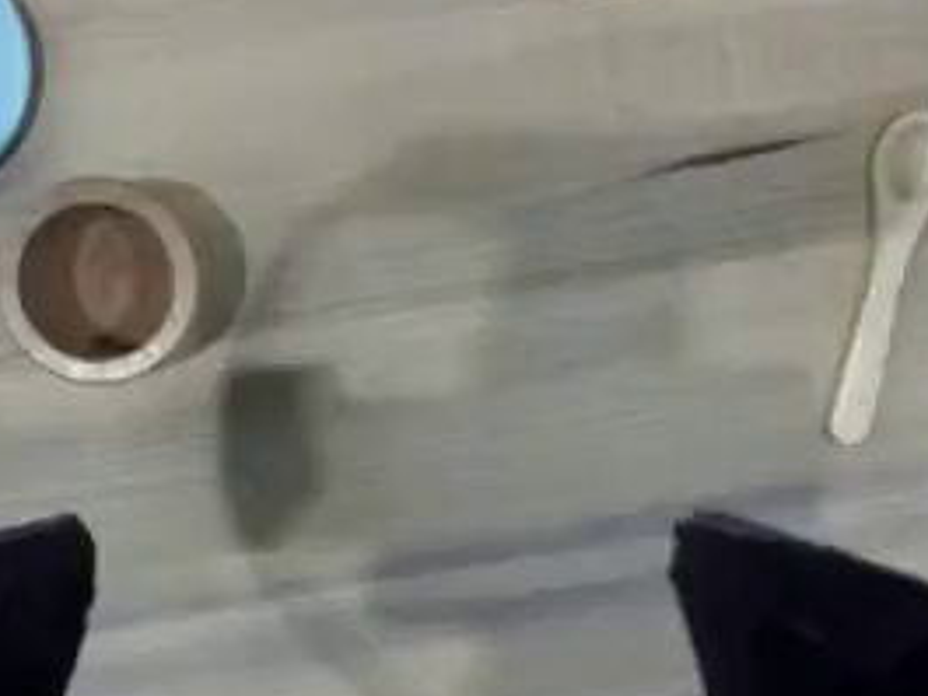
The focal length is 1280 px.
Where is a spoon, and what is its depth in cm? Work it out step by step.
Position in the image: (884, 274)
Edge pixels: (867, 435), (920, 111)
Apparent size = sqrt((920 - 867)^2 + (435 - 111)^2) = 328 px
Real size ≈ 10.7 cm
Distance = focal length * real size / apparent size = 1280 * 10.7 / 328 = 41.8 cm
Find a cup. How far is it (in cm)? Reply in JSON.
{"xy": [99, 281], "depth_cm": 38.3}
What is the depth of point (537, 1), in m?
0.411
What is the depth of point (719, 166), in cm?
42.0
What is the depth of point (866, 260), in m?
0.425
